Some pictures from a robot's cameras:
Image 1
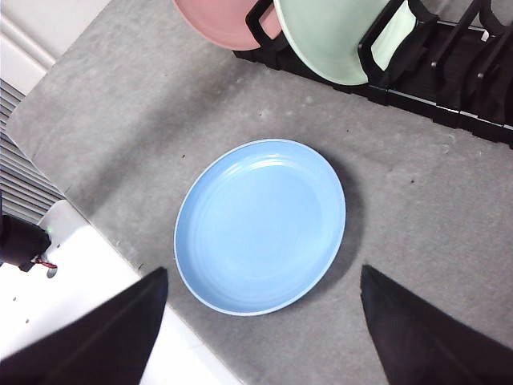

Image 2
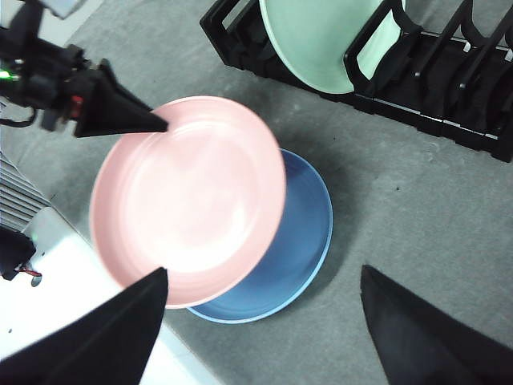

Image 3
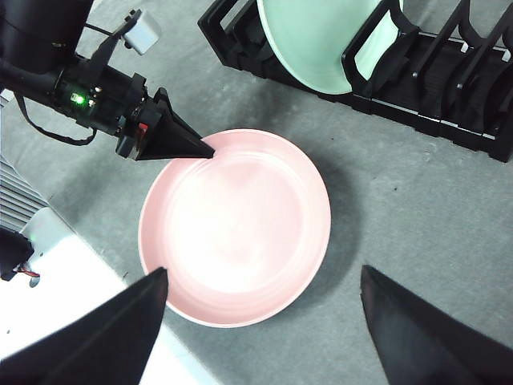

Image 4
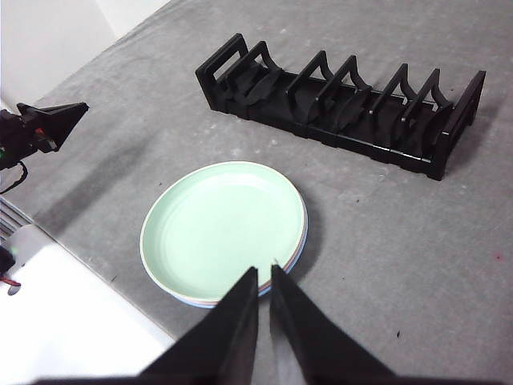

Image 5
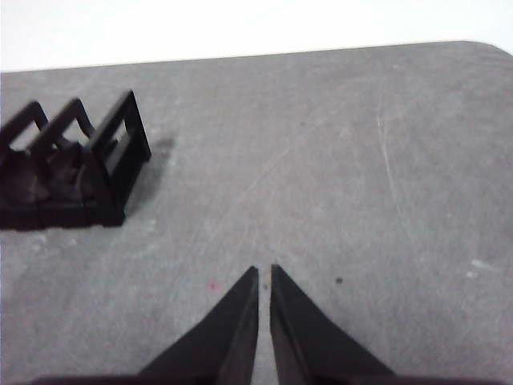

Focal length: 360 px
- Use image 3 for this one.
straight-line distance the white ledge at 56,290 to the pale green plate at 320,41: 452 millimeters
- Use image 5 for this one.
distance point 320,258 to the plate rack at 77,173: 230 millimeters
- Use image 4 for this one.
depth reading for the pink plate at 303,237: 412 millimeters
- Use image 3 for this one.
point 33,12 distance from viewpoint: 268 millimeters
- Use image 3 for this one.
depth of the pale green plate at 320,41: 399 millimeters
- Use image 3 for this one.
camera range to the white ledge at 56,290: 476 millimeters
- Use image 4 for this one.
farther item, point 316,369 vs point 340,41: point 340,41
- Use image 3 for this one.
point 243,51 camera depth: 495 millimeters
